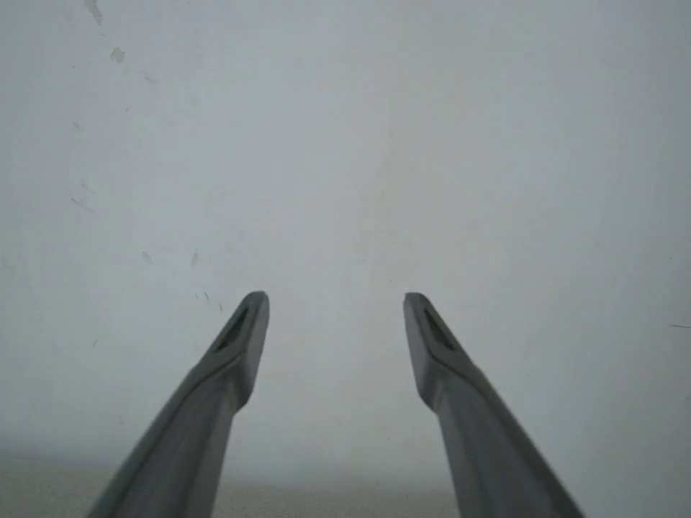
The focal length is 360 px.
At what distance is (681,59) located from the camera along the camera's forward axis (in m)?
0.393

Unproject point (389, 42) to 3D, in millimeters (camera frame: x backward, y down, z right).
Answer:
(-394, -242, 48)

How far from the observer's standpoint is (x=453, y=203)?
436 mm

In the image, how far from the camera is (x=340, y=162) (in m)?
0.425

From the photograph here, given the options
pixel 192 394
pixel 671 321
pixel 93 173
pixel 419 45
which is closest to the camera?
pixel 192 394

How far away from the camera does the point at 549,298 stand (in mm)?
466

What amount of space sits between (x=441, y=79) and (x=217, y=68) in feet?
0.845

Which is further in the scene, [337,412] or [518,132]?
[337,412]

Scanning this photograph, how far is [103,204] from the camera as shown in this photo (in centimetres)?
43.7

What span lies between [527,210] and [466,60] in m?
0.189

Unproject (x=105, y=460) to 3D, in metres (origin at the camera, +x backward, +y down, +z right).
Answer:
(-0.523, 0.308, -0.366)

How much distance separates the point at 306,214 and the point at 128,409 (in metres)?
0.386

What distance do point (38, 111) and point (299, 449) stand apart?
56.3cm

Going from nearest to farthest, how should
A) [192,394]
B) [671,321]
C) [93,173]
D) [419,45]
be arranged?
[192,394] → [419,45] → [93,173] → [671,321]

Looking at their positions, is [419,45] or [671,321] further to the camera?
[671,321]

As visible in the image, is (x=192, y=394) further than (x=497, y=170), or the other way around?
(x=497, y=170)

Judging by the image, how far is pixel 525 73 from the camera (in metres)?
0.400

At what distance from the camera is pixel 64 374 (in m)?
0.491

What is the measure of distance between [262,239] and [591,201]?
407mm

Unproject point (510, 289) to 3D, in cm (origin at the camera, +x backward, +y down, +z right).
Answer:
(-46.3, 3.9, 21.2)

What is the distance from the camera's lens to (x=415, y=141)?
16.49 inches

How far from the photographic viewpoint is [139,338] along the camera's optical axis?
478mm

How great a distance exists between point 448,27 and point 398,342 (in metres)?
0.381
